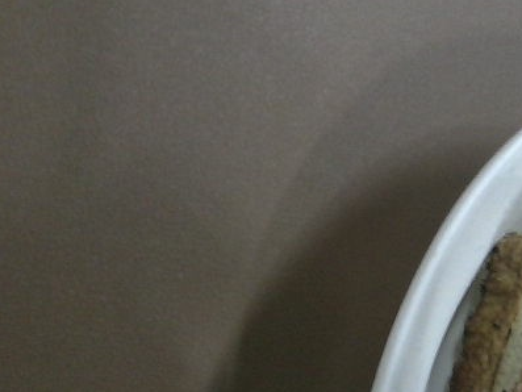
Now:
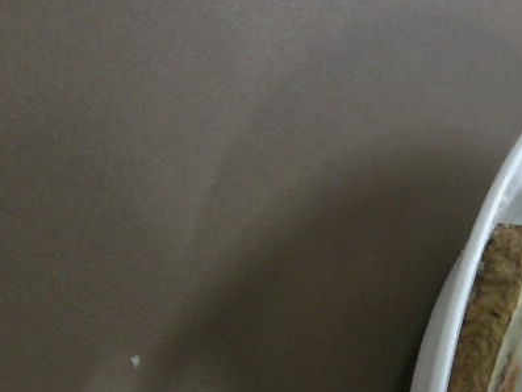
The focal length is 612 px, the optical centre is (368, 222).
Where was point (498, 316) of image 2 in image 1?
moved
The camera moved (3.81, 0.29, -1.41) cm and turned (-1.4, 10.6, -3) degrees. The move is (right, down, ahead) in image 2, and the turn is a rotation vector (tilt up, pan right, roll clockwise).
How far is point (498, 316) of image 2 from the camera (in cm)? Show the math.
In image 1: it moved, so can't triangulate
Estimated depth ≈ 17.2 cm
